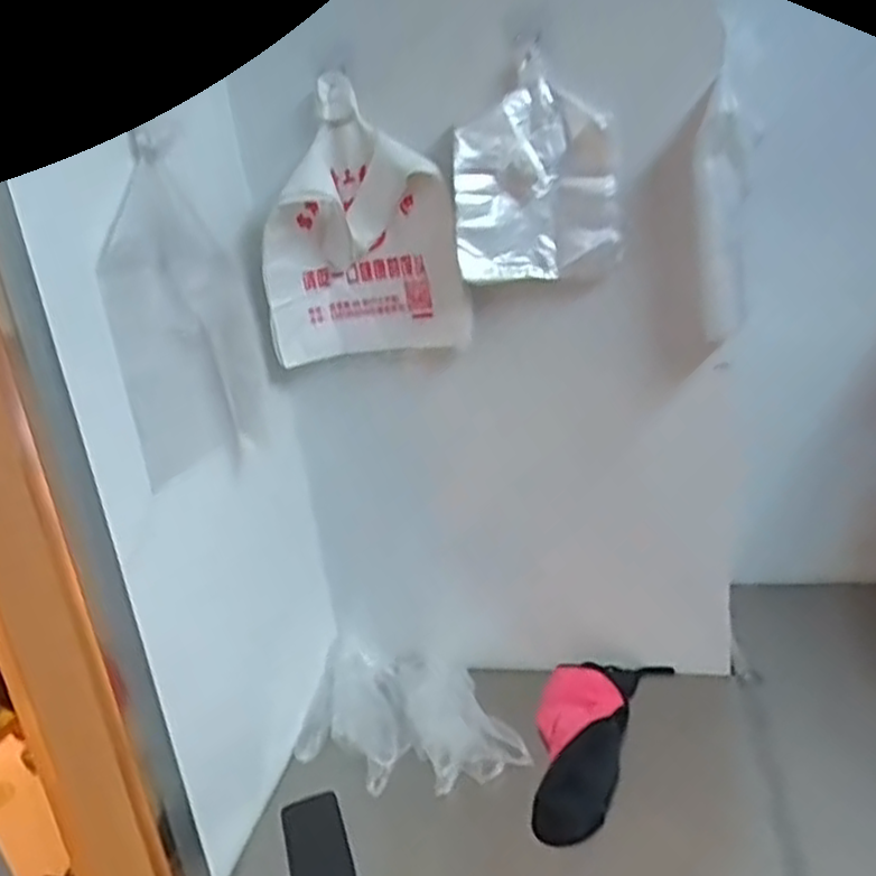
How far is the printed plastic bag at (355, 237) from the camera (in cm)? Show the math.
Edge pixels: (334, 70), (334, 358)
Actual size ≈ 35.3 cm
Size in pixels = 358 - 70 = 288 px
Focal length ≈ 790 px
Distance from the camera = focal length × actual size / size in pixels = 790 × 35.3 / 288 = 96.8 cm
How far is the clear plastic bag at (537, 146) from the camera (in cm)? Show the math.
Edge pixels: (537, 40), (537, 280)
Actual size ≈ 26.8 cm
Size in pixels = 280 - 40 = 240 px
Distance from the camera = focal length × actual size / size in pixels = 790 × 26.8 / 240 = 88.2 cm
